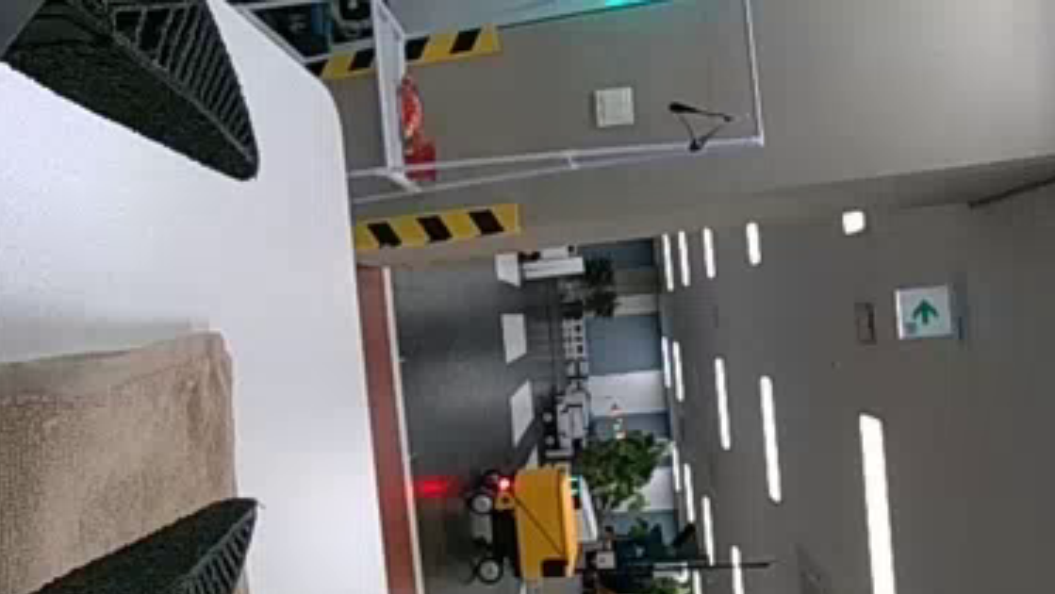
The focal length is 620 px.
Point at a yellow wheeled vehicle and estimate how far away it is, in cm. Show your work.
Pixel: (527, 502)
Edge pixels: (518, 473), (529, 577)
Apparent size = √((529 - 518)² + (577 - 473)²) = 105 px
Real size ≈ 72.8 cm
Distance = focal length · real size / apparent size = 620 · 72.8 / 105 = 429.9 cm
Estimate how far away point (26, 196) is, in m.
0.263
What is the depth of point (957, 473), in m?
2.924
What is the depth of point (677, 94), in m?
2.033
